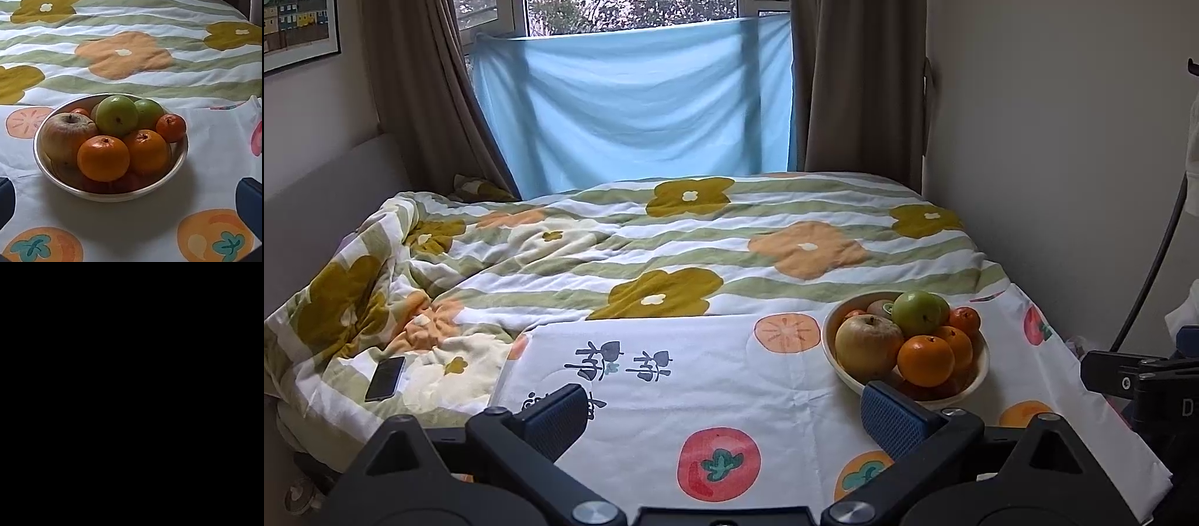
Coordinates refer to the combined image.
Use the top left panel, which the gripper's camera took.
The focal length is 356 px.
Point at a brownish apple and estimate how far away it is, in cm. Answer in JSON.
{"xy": [67, 136], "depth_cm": 41.7}
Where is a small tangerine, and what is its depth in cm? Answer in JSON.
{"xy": [171, 127], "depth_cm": 44.7}
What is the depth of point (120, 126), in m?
0.43
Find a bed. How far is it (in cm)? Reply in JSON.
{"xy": [70, 38], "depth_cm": 115.4}
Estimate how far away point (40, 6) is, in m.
1.37
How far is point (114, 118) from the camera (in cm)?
43.5
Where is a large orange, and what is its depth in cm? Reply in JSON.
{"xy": [103, 158], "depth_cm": 38.4}
